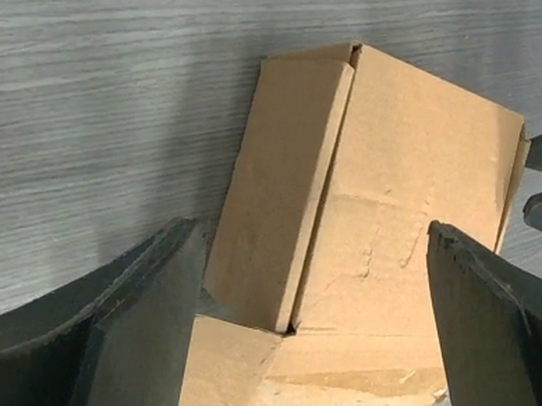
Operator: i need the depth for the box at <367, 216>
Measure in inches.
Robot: I'd estimate 7.7 inches.
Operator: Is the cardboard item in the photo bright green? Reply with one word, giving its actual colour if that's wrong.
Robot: Brown
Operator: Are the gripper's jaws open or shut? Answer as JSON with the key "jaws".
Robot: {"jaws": "open"}
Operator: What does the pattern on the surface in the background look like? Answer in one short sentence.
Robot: It has a grey, streaky wood-grain pattern.
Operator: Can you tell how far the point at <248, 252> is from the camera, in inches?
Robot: The depth is 8.3 inches.
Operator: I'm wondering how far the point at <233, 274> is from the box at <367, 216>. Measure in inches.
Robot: Straight line: 2.3 inches.
